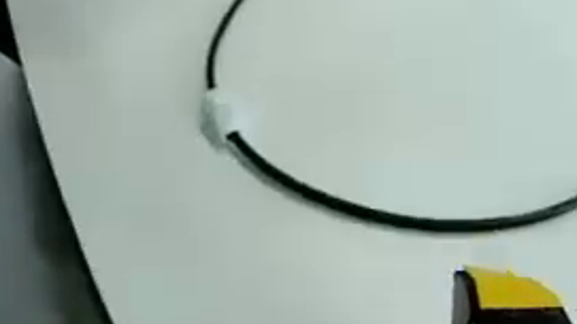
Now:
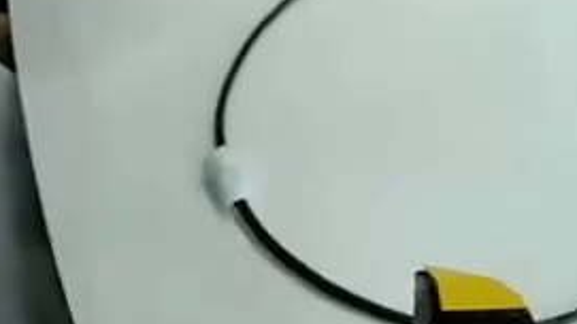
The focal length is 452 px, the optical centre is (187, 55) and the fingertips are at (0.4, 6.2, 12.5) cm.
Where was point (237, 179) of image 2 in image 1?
[229, 115]
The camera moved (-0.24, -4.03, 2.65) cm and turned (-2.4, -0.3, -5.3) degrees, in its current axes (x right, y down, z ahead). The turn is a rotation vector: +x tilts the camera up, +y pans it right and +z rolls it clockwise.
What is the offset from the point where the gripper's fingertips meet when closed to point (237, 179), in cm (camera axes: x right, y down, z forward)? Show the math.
In image 1: (229, 115)
Lens distortion: small
Without the rotation = (229, 115) rotated by (2.4, 0.3, 5.3) degrees = (226, 100)
Parallax in y = 100 - 179 = -79 px
Pixels from centre = 100 - 55 = 45 px
Depth = (focal length · move down - pixels from centre · move ahead) / parallax = (452 · (-4.03) - 45 · 2.65) / (-79) = (-1821.56 - 119.25) / (-79) = -1940.81 / (-79) = 24.6 cm
Right of the camera ≈ 2.8 cm
Down from the camera ≈ 6.9 cm
Offset = (right, down, depth) - fingertips = (2.8, 6.9, 24.6) - (0.4, 6.2, 12.5) = (2.4, 0.7, 12.1) cm
Is that point where the fingertips would close? no
